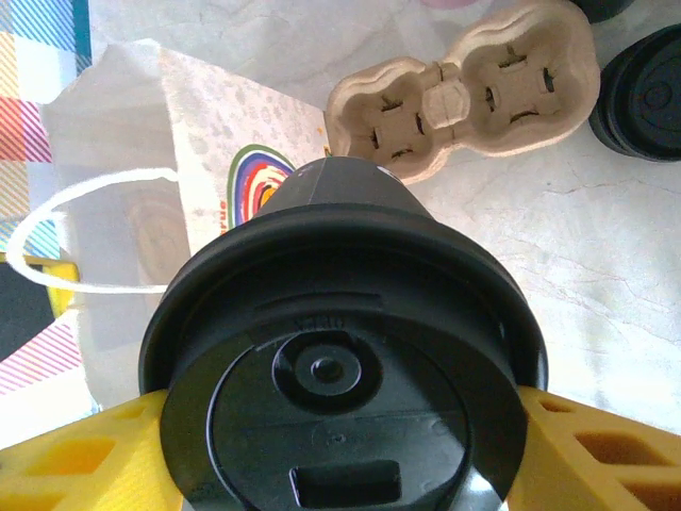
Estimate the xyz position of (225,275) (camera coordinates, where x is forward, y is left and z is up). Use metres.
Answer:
(0.078, 0.021, -0.003)

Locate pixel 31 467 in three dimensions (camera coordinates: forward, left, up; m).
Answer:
(0.064, 0.047, -0.032)

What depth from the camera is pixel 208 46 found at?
20.84 inches

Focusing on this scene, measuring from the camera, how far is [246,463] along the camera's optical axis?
80 millimetres

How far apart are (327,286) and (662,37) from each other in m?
0.334

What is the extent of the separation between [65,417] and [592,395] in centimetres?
79.0

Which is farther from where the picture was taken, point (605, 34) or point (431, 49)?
point (431, 49)

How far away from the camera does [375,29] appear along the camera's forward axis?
0.431m

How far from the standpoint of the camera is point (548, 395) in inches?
3.28

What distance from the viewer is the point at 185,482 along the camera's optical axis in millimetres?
82

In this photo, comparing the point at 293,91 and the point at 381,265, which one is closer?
the point at 381,265

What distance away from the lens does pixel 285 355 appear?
73 mm

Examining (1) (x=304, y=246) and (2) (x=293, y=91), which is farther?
(2) (x=293, y=91)

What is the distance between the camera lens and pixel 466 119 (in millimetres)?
343

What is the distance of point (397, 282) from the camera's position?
2.85 inches

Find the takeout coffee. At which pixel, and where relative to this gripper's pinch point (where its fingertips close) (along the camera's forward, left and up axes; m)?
(341, 394), offset (-0.017, 0.000, 0.010)

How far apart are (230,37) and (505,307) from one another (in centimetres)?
53.9

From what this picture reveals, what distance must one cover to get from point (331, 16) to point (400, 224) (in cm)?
45.4
